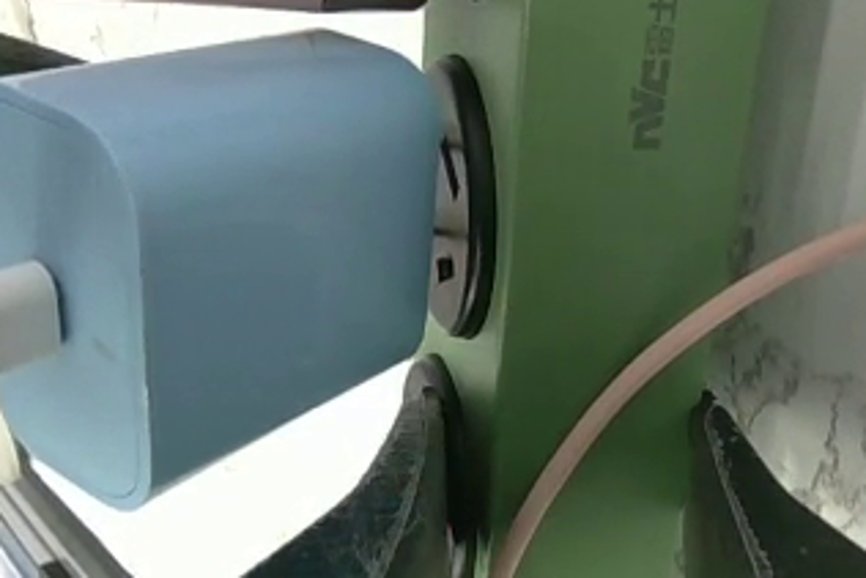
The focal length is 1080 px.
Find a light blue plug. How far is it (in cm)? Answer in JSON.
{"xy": [226, 206], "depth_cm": 10.3}
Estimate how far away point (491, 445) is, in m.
0.134
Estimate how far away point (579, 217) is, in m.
0.123
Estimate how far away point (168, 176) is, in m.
0.097
